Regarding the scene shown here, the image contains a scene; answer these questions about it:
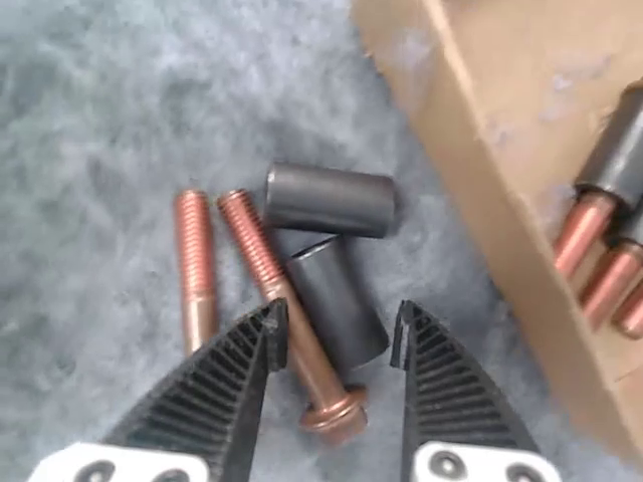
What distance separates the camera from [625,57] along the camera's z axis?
0.148 metres

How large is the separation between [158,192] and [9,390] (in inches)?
2.49

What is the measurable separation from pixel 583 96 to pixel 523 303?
72mm

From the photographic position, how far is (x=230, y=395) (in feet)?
0.296

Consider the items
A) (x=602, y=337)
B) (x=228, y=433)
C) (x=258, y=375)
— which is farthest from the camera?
(x=602, y=337)

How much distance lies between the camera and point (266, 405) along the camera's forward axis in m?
0.126

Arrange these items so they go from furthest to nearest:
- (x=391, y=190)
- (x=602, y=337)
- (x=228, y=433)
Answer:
(x=602, y=337) → (x=391, y=190) → (x=228, y=433)

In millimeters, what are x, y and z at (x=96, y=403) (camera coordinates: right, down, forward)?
(-61, 42, 119)

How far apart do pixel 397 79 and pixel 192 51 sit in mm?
57

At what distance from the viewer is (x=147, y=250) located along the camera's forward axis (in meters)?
0.122

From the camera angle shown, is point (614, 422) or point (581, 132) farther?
point (581, 132)

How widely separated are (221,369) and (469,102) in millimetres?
78

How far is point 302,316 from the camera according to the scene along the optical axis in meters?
0.122

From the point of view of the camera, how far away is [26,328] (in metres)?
0.117

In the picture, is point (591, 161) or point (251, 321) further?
point (591, 161)

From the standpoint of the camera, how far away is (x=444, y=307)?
0.445 feet

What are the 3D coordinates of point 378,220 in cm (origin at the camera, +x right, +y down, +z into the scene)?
(1.3, -0.6, 12.1)

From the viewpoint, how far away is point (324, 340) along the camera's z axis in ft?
0.403

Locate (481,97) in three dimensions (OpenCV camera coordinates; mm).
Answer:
(46, -44, 139)

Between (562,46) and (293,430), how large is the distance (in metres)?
0.143

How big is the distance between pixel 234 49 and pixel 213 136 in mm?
25

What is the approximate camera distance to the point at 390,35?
0.114m

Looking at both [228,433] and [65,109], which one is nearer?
[228,433]
